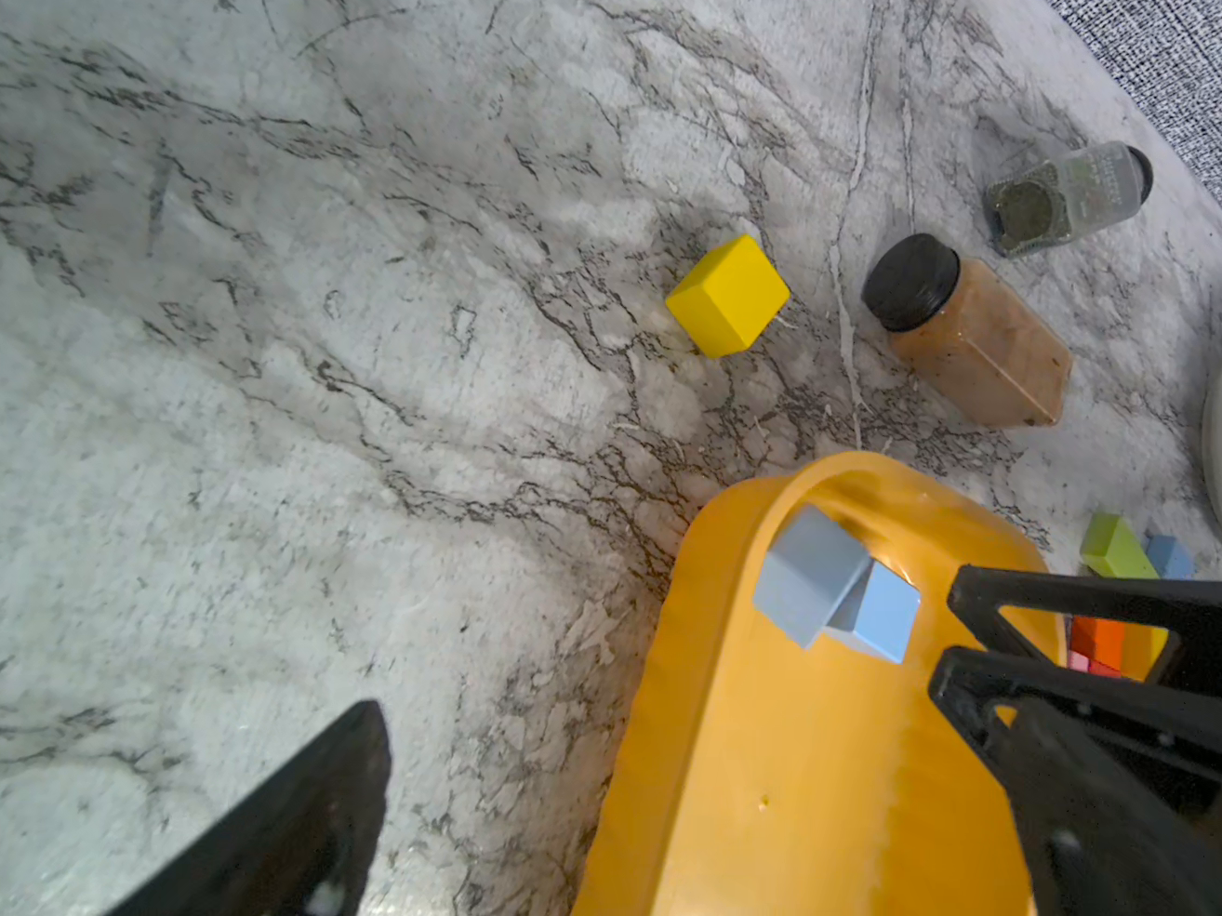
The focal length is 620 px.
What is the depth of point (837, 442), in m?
0.282
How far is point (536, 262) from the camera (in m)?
0.219
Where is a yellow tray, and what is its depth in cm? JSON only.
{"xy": [800, 797], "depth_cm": 25.0}
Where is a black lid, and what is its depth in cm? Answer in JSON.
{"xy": [911, 282], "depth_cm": 26.9}
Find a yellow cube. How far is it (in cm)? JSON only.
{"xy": [732, 293], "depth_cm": 22.5}
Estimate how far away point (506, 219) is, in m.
0.215
